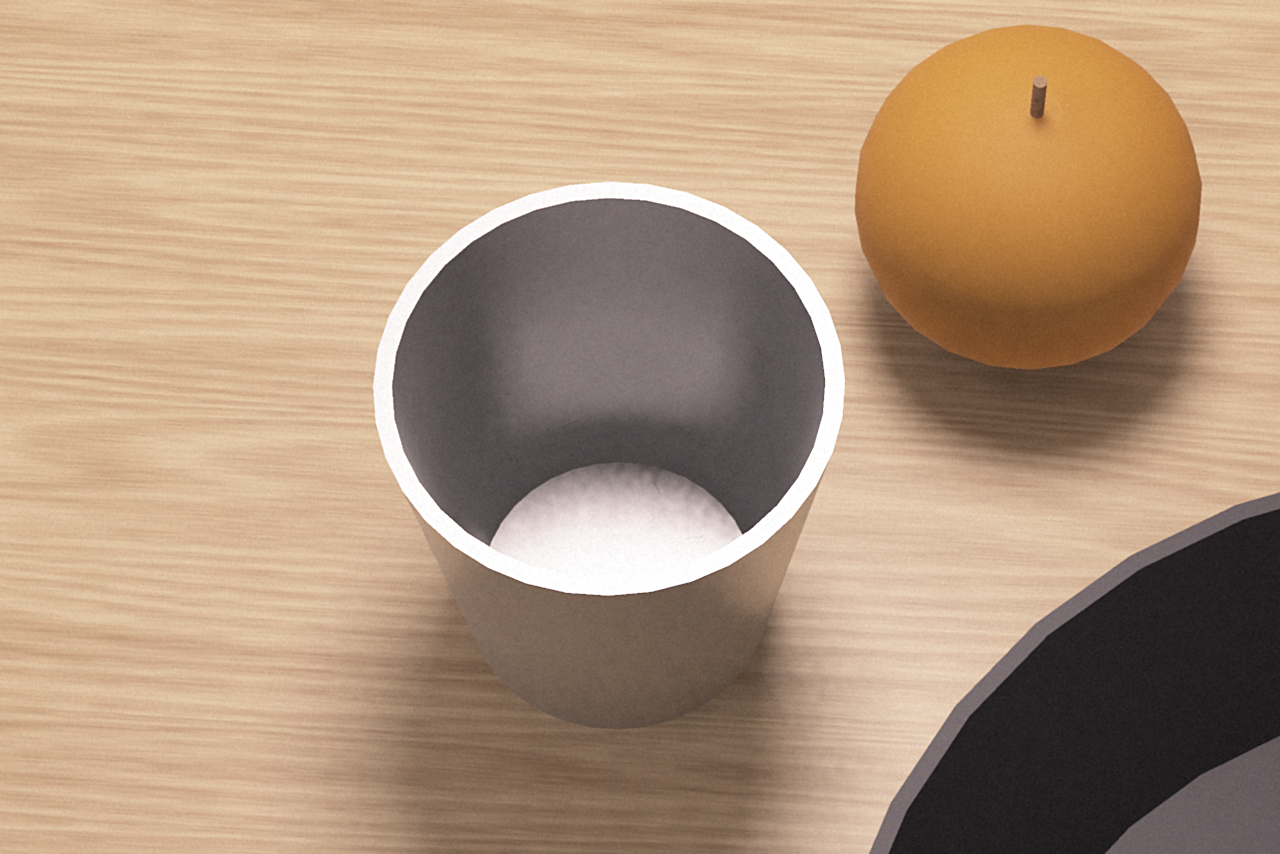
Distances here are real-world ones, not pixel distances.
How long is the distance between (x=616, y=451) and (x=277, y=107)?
103 mm

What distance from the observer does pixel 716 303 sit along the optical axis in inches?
31.61

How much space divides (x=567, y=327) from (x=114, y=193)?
0.373 feet

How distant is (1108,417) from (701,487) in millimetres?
77

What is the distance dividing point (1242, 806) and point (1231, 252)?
0.12 m

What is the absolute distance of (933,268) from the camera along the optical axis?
82.4cm

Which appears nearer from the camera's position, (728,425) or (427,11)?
(728,425)

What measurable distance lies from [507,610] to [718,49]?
0.16 meters

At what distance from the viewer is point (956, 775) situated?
0.78 meters

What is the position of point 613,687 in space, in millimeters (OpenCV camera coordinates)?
(-5, 45, 803)

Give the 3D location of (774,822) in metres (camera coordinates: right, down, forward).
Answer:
(0.024, 0.070, 0.818)

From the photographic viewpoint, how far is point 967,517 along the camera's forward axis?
847 millimetres

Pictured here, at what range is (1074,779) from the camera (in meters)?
0.80

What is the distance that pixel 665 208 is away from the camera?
789 millimetres

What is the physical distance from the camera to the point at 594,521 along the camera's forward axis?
84.3cm

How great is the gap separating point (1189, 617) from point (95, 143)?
9.24 inches

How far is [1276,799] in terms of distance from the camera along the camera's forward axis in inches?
32.07

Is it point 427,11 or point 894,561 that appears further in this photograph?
point 427,11

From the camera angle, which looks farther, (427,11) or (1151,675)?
(427,11)

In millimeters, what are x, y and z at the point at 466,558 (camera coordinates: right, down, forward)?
(-28, 22, 760)

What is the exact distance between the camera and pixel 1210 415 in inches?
33.69
